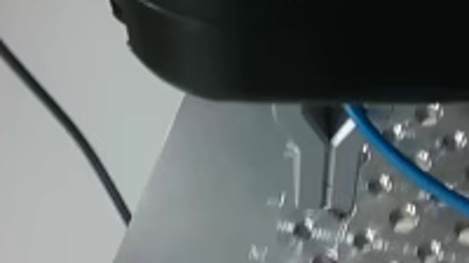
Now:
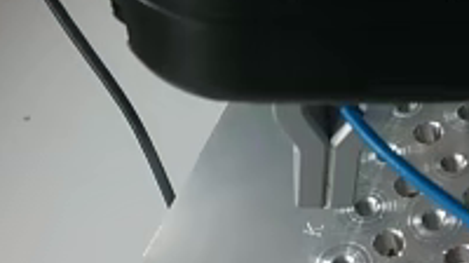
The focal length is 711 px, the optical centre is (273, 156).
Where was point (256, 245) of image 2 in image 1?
[240, 247]
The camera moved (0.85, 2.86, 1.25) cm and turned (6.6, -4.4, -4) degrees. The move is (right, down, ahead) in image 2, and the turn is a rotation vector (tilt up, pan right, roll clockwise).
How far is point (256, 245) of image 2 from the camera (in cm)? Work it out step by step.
In image 1: (240, 247)
Lens distortion: small
With the camera's turn undone = (240, 247) rotated by (-6.6, 4.4, 4) degrees = (285, 331)
Disparity in y = 331 - 245 = 86 px
Pixels from centre = 331 - 156 = 175 px
Depth = (focal length * move down - pixels from centre * move ahead) / disparity = (711 * 2.86 - 175 * 1.25) / 86 = (2033.46 - 218.75) / 86 = 1814.71 / 86 = 21.1 cm
